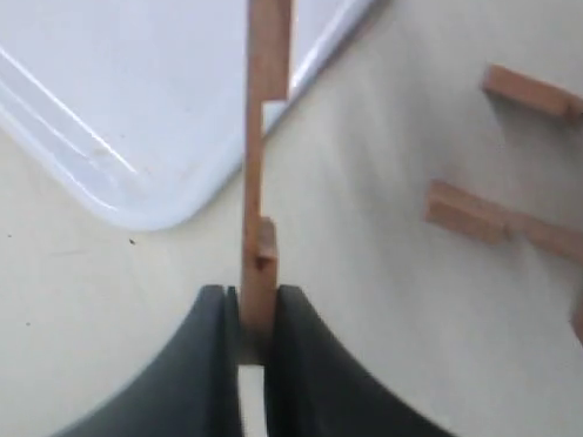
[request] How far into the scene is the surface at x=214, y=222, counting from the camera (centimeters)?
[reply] About 19.2 centimeters.
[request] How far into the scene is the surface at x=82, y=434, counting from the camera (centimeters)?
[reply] About 6.4 centimeters.
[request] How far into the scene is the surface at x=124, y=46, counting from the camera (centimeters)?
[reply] About 18.5 centimeters.
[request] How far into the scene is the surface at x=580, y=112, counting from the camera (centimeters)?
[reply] About 15.8 centimeters.
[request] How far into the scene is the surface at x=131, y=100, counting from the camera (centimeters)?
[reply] About 18.8 centimeters.
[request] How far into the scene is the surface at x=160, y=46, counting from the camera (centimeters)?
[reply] About 18.1 centimeters.
